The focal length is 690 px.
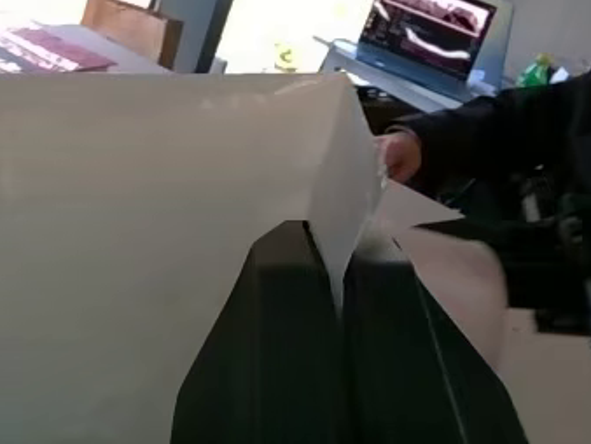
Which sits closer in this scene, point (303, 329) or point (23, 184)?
point (303, 329)

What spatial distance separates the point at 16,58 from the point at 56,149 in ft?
1.835

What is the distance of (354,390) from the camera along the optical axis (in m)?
0.064

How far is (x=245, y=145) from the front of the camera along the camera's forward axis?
4.38 inches

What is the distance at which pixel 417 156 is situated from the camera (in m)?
1.017

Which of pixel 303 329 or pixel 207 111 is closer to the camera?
pixel 303 329

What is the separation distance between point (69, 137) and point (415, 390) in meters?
0.070

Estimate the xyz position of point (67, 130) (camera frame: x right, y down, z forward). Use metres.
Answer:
(-0.036, -0.015, 0.107)

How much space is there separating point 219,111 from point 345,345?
56mm

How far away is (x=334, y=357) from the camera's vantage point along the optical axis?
0.067 metres

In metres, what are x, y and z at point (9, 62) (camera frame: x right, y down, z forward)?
(-0.252, -0.141, 0.587)

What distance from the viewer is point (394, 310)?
0.071 m

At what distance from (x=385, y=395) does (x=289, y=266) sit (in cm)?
1.9

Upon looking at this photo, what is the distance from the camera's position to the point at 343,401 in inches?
2.48

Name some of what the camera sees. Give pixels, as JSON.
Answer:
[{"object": "open laptop", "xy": [439, 27]}]

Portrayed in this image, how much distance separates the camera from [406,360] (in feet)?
0.219

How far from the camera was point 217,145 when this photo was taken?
111mm
